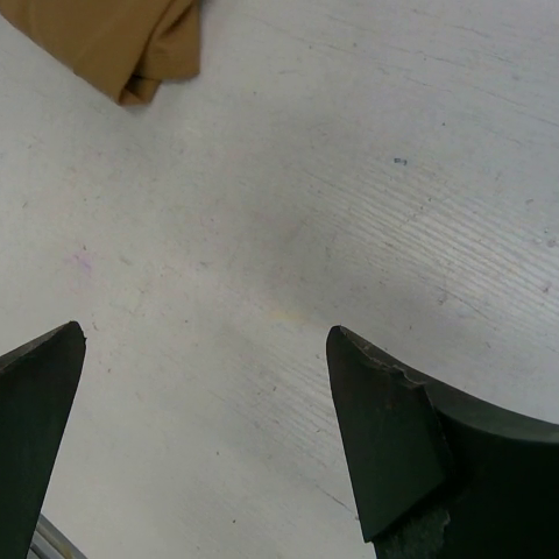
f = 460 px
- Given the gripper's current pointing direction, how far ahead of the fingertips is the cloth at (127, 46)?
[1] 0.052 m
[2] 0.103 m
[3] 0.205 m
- 3
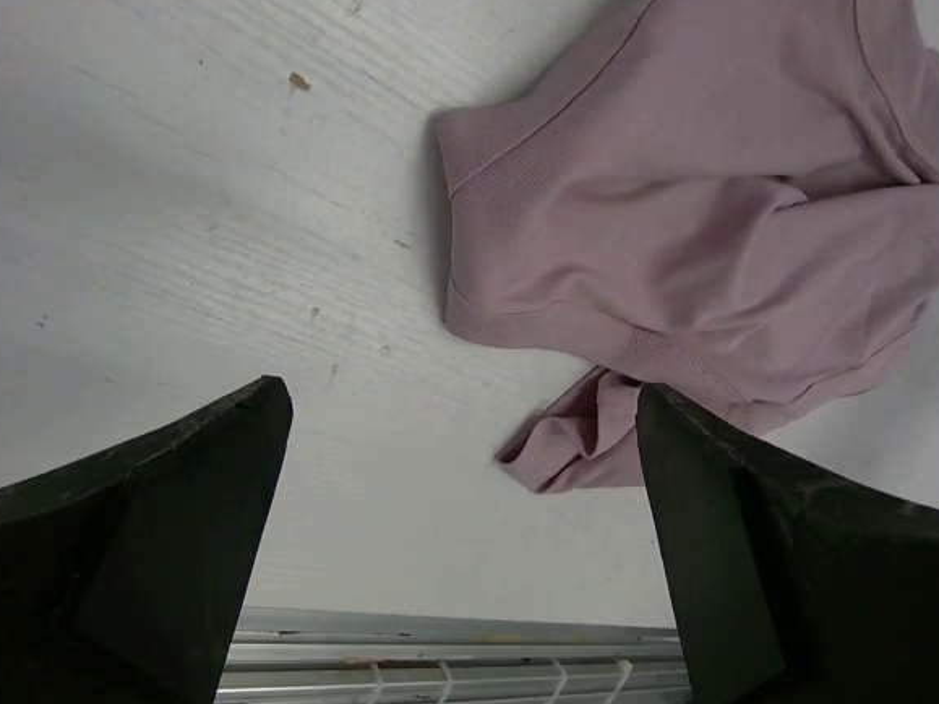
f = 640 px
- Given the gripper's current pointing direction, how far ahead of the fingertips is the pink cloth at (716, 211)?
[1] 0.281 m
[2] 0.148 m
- 2
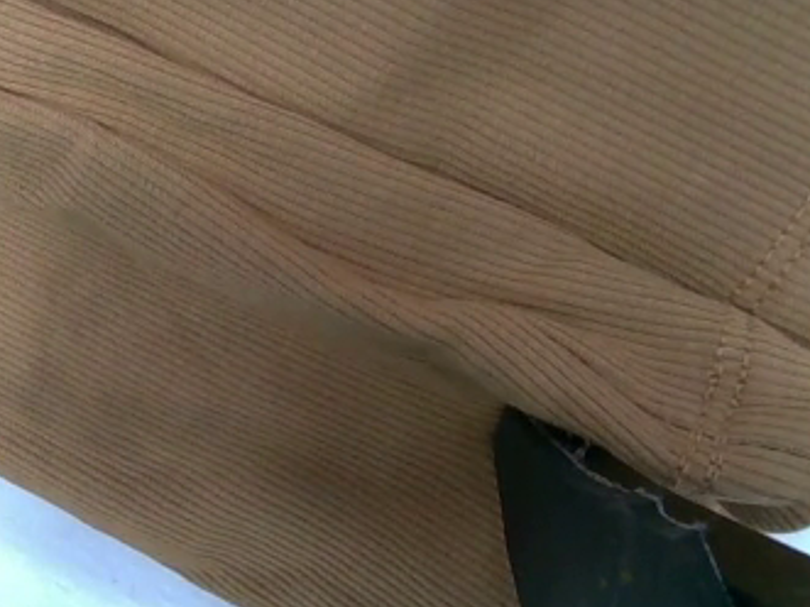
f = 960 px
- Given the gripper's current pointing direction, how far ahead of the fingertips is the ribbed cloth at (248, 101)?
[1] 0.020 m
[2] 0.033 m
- 2
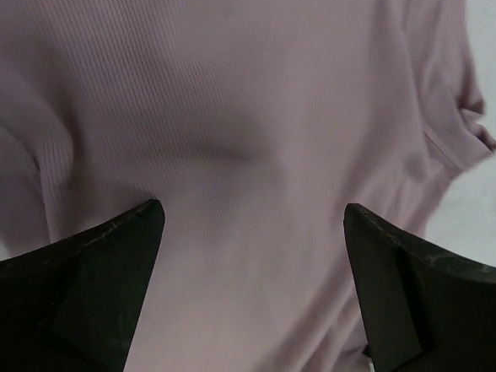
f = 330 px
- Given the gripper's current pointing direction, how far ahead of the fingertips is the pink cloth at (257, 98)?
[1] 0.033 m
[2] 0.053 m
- 2
